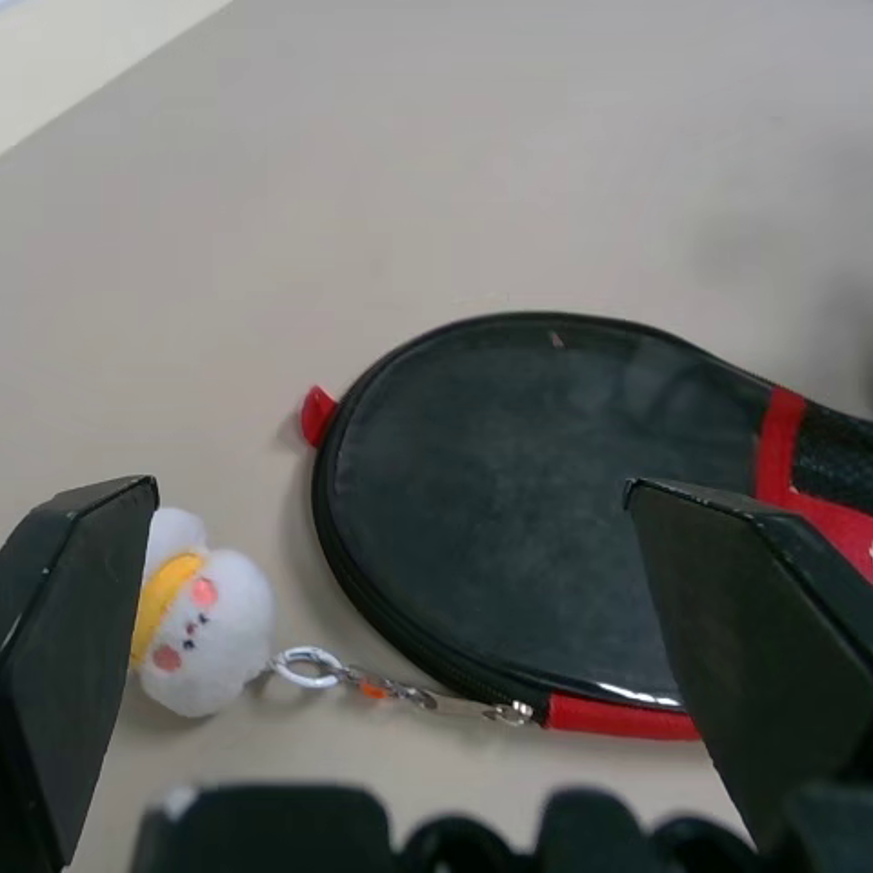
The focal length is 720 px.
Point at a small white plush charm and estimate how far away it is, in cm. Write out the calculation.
Position in the image: (202, 635)
Endpoints: (190, 716), (217, 549)
Apparent size = √((217 − 190)² + (716 − 549)²) = 169 px
Real size ≈ 4.7 cm
Depth = focal length × real size ÷ apparent size = 720 × 4.7 ÷ 169 = 20.0 cm
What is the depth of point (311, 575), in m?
0.23
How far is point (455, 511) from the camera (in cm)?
24.1
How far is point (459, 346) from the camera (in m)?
0.29
